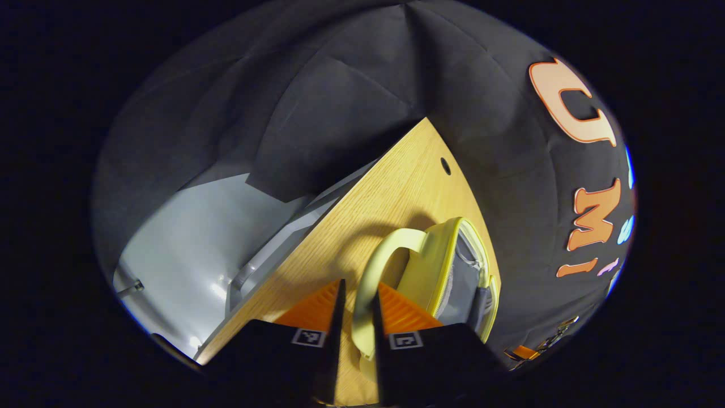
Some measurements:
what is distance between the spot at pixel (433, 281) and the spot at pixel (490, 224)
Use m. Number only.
0.695
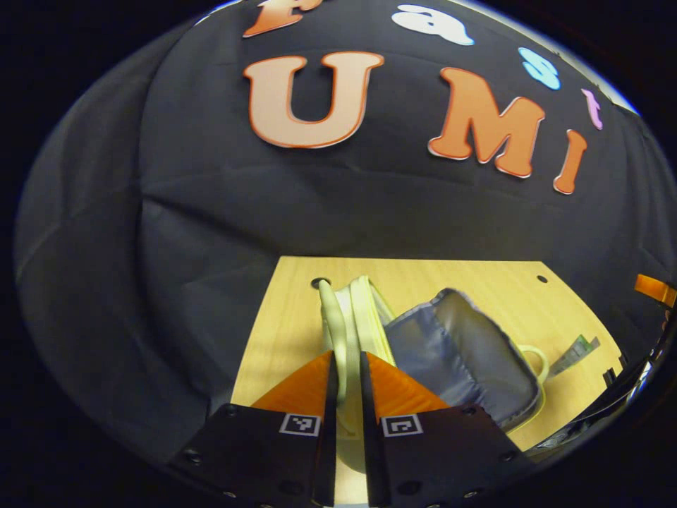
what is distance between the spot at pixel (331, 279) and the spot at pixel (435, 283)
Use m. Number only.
0.321
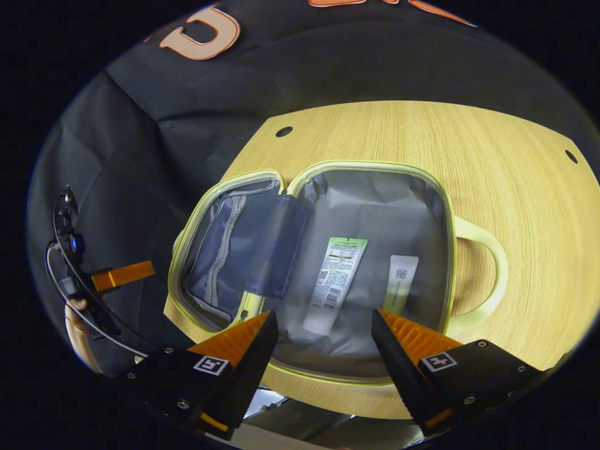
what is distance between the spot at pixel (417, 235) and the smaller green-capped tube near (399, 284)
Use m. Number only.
0.080
